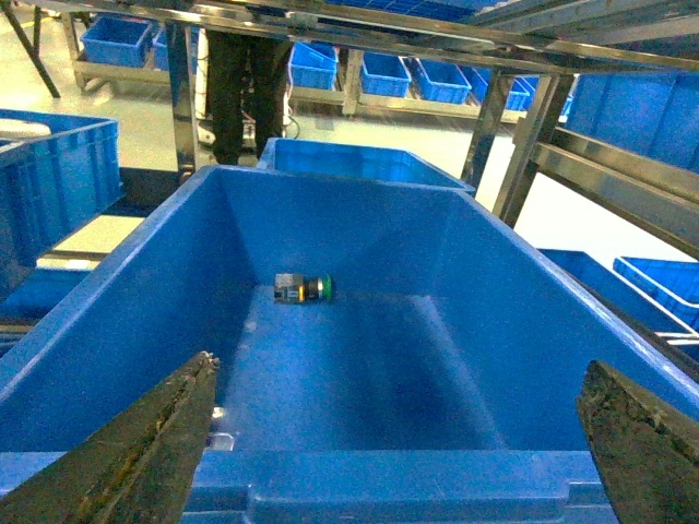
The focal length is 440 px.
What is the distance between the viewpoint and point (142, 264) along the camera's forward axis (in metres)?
0.321

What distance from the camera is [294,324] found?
0.560 metres

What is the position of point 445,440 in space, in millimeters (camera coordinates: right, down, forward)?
(84, 163, 420)

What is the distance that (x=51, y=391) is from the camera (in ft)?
0.694

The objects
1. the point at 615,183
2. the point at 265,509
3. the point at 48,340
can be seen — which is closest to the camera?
the point at 265,509

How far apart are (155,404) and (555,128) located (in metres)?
1.034

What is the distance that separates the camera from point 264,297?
60.4 centimetres

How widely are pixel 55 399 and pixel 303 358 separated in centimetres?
30.6

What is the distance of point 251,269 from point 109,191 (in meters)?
0.469

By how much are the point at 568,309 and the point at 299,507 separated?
0.266m

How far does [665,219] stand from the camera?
63.0 cm

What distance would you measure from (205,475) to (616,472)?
0.132m

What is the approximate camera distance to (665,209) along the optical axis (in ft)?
2.070

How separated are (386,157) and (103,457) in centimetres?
101.1

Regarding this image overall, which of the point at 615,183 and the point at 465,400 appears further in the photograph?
the point at 615,183

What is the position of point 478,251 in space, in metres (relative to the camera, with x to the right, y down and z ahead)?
(0.143, -0.023, 0.517)

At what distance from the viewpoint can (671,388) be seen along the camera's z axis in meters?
0.246

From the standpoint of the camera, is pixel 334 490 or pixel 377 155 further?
pixel 377 155

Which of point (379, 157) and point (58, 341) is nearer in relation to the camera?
point (58, 341)

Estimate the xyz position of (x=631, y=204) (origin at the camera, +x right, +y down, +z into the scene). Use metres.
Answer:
(0.441, -0.107, 0.698)

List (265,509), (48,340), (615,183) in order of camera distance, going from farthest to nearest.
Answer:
(615,183), (48,340), (265,509)

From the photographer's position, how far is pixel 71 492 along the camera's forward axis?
0.204 ft

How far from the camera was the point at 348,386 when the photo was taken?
18.63 inches
